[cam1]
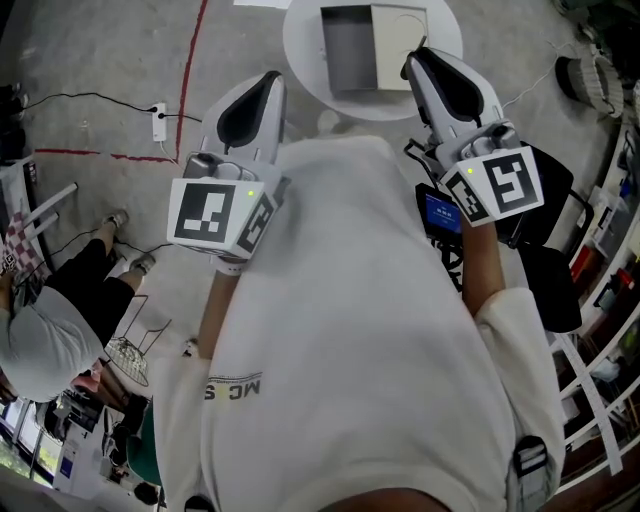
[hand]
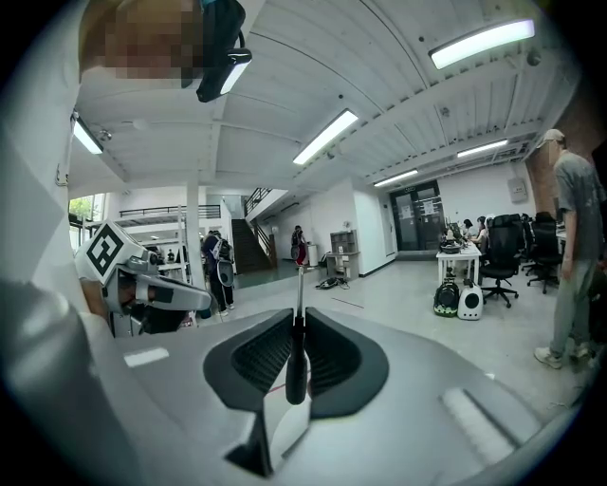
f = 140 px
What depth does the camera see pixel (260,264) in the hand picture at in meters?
5.5 m
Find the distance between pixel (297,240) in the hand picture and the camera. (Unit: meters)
5.3 m
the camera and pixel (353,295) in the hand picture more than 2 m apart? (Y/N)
Y
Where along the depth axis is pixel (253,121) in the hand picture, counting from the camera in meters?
1.8 m
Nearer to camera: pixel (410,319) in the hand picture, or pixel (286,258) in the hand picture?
pixel (410,319) in the hand picture
